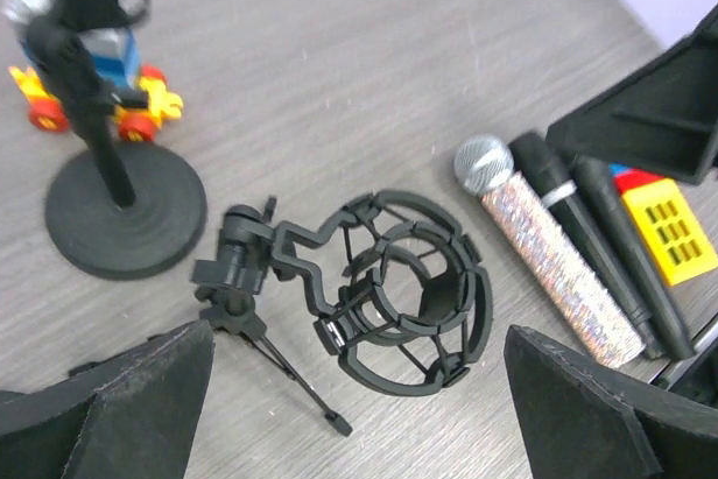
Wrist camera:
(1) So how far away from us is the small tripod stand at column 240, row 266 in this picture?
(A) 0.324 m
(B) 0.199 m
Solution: B
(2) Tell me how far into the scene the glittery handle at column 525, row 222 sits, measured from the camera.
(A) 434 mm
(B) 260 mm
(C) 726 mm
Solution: A
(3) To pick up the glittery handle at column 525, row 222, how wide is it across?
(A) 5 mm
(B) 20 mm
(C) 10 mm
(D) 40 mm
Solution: D
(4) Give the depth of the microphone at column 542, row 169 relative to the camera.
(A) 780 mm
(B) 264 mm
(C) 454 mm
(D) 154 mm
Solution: C
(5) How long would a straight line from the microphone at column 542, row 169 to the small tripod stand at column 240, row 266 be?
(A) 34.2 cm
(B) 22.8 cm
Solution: A
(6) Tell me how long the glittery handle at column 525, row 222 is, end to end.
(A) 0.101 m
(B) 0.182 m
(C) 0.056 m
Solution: B
